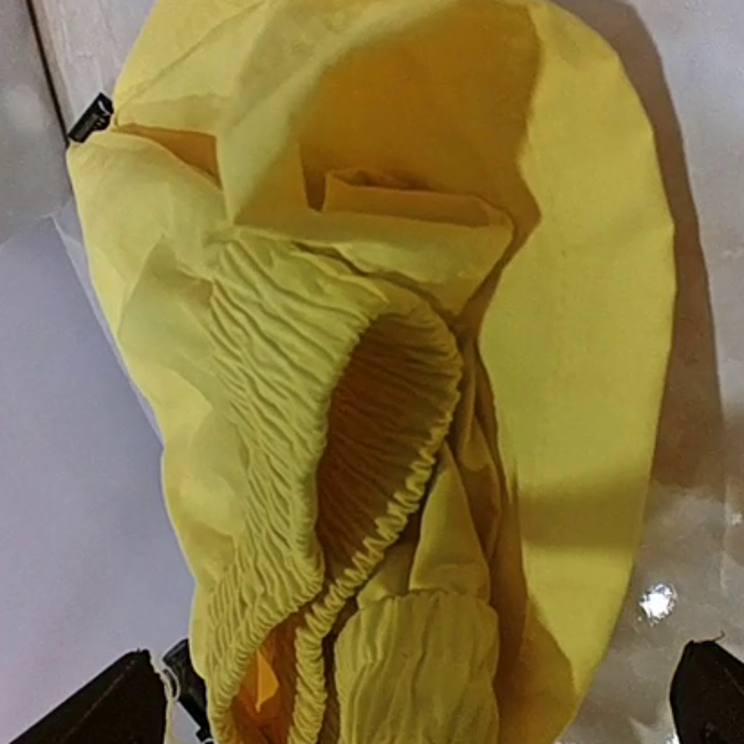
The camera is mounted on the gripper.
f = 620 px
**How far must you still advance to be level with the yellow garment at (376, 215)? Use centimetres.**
4.6 cm

